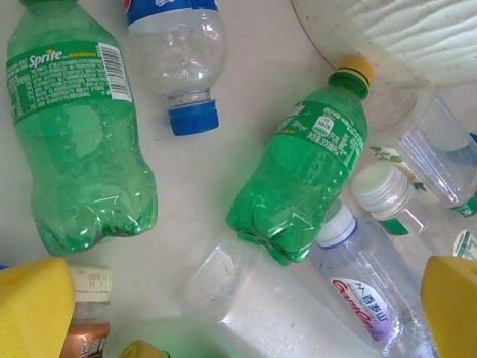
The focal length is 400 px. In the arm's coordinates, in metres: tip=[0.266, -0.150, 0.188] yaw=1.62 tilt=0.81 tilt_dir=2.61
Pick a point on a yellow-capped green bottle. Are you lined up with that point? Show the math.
Yellow-capped green bottle: pixel (74, 116)
Going straight down, the gripper lands at: (126, 243)
Error right in the picture: about -0.028 m
Error up in the picture: about 0.059 m
Picture right, in the arm's axes = (cos(yaw), sin(yaw)) = (cos(1.62), sin(1.62)) = (-0.049, 0.999)
Picture up, in the arm's axes = (-sin(yaw), cos(yaw)) = (-0.999, -0.049)
Move = error right * picture right + error up * picture up = -0.028 * (-0.049, 0.999) + 0.059 * (-0.999, -0.049) = (-0.058, -0.031) m
New position = tip + move = (0.266, -0.150) + (-0.058, -0.031) = (0.208, -0.181) m
Length of the move = sqrt((-0.058)^2 + (-0.031)^2) = 0.066 m
Lined up (within 0.02 m)? 0.066 >= 0.02, so no
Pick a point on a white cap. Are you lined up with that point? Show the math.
White cap: pixel (92, 281)
Going straight down, the gripper lands at: (126, 243)
Error right in the picture: about -0.011 m
Error up in the picture: about -0.020 m
Picture right, in the arm's axes = (cos(yaw), sin(yaw)) = (cos(1.62), sin(1.62)) = (-0.049, 0.999)
Picture up, in the arm's axes = (-sin(yaw), cos(yaw)) = (-0.999, -0.049)
Move = error right * picture right + error up * picture up = -0.011 * (-0.049, 0.999) + (-0.020) * (-0.999, -0.049) = (0.021, -0.010) m
New position = tip + move = (0.266, -0.150) + (0.021, -0.010) = (0.287, -0.160) m
Length of the move = sqrt(0.021^2 + (-0.010)^2) = 0.023 m
Lined up (within 0.02 m)? 0.023 >= 0.02, so no
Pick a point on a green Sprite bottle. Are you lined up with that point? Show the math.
Green Sprite bottle: pixel (311, 157)
Going straight down, the gripper lands at: (126, 243)
Error right in the picture: about 0.112 m
Error up in the picture: about 0.048 m
Picture right, in the arm's axes = (cos(yaw), sin(yaw)) = (cos(1.62), sin(1.62)) = (-0.049, 0.999)
Picture up, in the arm's axes = (-sin(yaw), cos(yaw)) = (-0.999, -0.049)
Move = error right * picture right + error up * picture up = 0.112 * (-0.049, 0.999) + 0.048 * (-0.999, -0.049) = (-0.053, 0.110) m
New position = tip + move = (0.266, -0.150) + (-0.053, 0.110) = (0.213, -0.040) m
Length of the move = sqrt((-0.053)^2 + 0.110^2) = 0.122 m
Lined up (within 0.02 m)? 0.122 >= 0.02, so no
